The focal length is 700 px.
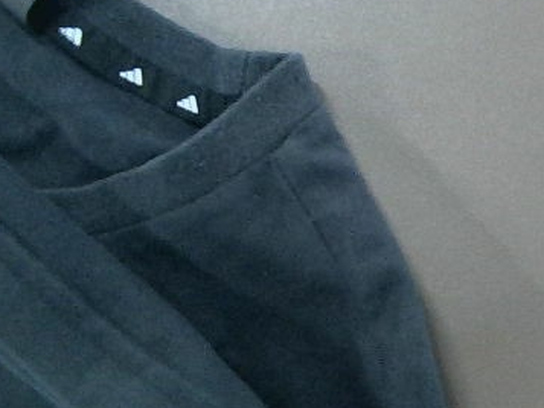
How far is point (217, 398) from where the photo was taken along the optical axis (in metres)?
0.178

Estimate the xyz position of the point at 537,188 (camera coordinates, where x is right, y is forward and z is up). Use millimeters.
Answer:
(72, 185, 4)

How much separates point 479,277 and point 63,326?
0.109 metres

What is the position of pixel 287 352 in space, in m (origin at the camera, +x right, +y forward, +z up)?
(0.004, 0.189, -0.040)

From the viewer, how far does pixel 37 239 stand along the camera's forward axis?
195 millimetres

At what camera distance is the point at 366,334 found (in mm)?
186

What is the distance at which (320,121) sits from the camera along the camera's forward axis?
0.641 ft

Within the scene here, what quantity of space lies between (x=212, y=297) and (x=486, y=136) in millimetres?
87

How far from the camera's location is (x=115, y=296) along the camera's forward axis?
19.0 centimetres

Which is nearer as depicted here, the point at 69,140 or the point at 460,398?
the point at 460,398

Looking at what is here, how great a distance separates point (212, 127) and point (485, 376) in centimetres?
10.0

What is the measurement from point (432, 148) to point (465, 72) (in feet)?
0.076

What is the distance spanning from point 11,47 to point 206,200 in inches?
2.92

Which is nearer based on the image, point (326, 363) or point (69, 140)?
point (326, 363)

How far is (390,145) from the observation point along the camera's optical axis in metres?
0.194

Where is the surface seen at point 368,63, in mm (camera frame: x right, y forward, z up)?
(27, 197, 40)

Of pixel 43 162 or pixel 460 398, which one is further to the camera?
pixel 43 162

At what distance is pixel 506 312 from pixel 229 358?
75mm

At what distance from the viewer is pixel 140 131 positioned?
0.668 feet

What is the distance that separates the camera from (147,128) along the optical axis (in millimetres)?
203

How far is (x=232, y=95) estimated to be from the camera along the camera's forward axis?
19.7 cm
